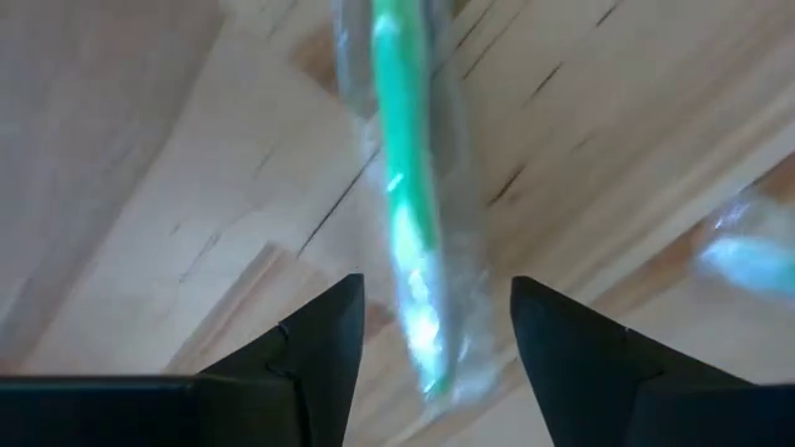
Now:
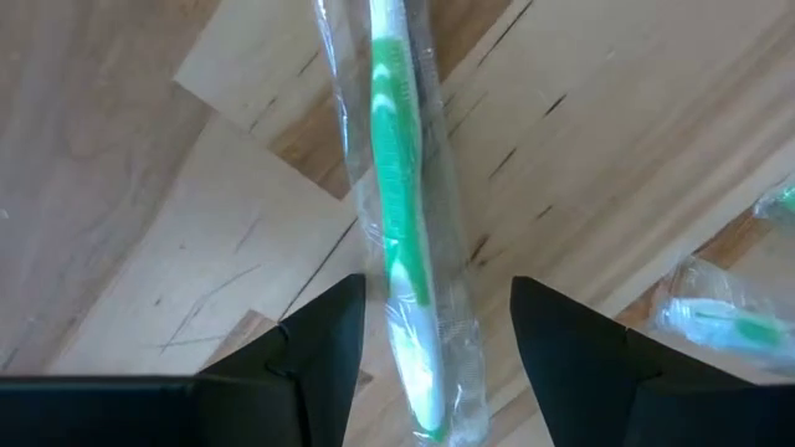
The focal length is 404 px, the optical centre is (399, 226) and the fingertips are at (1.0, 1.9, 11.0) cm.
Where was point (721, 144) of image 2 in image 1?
out of view
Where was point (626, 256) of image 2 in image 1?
[671, 191]
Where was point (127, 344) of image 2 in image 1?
[142, 279]
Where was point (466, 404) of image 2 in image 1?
[473, 354]
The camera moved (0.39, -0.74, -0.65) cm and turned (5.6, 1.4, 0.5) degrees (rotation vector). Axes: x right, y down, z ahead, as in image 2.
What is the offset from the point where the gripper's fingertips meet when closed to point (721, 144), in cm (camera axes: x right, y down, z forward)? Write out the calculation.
Same point in image 1: out of view, so can't triangulate
Estimated depth ≈ 10.1 cm
Right of the camera ≈ 8.2 cm
Down from the camera ≈ -2.1 cm
From the fingertips = (right, down, depth) − fingertips = (8.2, -2.1, 10.1) − (1.0, 1.9, 11.0) = (7.2, -4.0, -0.9) cm
Between the fingers? no
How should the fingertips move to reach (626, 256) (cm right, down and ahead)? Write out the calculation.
Same point in image 1: (671, 191)
Lens distortion: small
Without the rotation = (671, 191) rotated by (-5.6, -1.4, -0.5) degrees = (656, 229)
Shift in x = 656 − 626 = 30 px
Pixels from centre = 656 − 399 = 257 px
Depth = (focal length × move right − pixels from centre × move ahead) ÷ shift = (404 × 0.39 − 257 × (-0.65)) ÷ 30 = (157.56 − (-167.05)) ÷ 30 = 324.61 ÷ 30 = 10.8 cm
Right of the camera = (x − centre x) × depth ÷ focal length = (626 − 399) × 10.8 ÷ 404 = 6.1 cm
Down from the camera = (y − centre y) × depth ÷ focal length = (256 − 226) × 10.8 ÷ 404 = 0.8 cm
From the fingertips = (right, down, depth) − fingertips = (6.1, 0.8, 10.8) − (1.0, 1.9, 11.0) = (5.1, -1.1, -0.2) cm
Between the fingers? no
